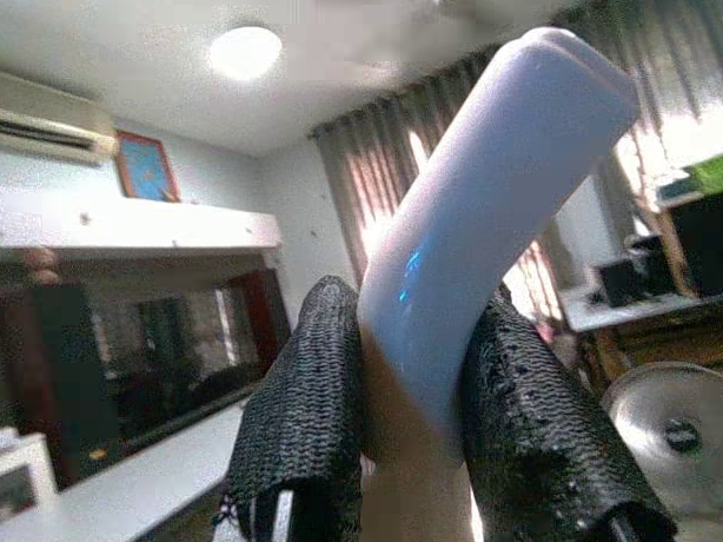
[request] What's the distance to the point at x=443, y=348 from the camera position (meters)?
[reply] 0.075 m
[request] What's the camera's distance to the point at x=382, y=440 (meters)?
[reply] 0.080 m
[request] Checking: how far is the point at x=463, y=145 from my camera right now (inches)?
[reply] 3.0 in
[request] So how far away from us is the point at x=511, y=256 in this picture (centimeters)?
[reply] 7.7 cm
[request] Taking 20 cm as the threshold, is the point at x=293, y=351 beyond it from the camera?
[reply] no
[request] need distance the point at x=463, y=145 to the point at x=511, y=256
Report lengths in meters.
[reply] 0.019 m
